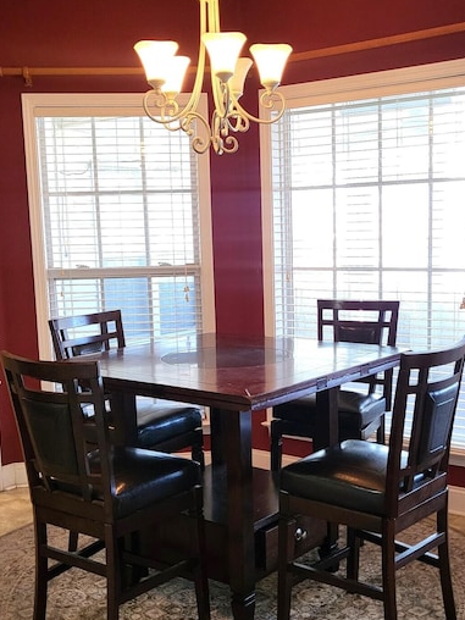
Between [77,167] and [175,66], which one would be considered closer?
[175,66]

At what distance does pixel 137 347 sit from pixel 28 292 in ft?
3.58

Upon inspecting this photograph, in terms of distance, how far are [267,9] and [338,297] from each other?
5.18 feet

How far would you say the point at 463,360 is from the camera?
2.48 meters

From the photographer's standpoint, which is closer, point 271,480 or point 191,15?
point 271,480

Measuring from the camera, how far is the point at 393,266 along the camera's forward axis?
3.88m

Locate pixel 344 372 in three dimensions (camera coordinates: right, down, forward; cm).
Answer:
(40, 22, 272)

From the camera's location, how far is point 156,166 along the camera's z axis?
4.26m

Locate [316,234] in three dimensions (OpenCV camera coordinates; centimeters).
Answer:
(45, -40, 414)

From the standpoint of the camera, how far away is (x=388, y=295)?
3916mm

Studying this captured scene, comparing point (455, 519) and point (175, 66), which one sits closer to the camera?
point (175, 66)

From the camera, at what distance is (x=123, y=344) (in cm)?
377

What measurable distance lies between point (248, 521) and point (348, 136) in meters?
2.19

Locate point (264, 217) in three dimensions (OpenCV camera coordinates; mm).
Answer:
(173, -503, 4252)

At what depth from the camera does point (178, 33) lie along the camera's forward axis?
13.7 ft

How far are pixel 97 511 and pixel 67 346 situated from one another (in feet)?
3.99

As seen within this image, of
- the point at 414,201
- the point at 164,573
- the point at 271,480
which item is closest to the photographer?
the point at 164,573

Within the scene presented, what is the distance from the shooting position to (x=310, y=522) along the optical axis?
2.93m

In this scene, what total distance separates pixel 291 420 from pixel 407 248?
107 cm

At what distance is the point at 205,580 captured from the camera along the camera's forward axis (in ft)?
8.61

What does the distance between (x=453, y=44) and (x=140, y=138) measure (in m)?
1.66

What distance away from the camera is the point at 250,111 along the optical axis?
4314 millimetres

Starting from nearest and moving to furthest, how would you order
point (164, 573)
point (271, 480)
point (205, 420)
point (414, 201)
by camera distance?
point (164, 573), point (271, 480), point (414, 201), point (205, 420)
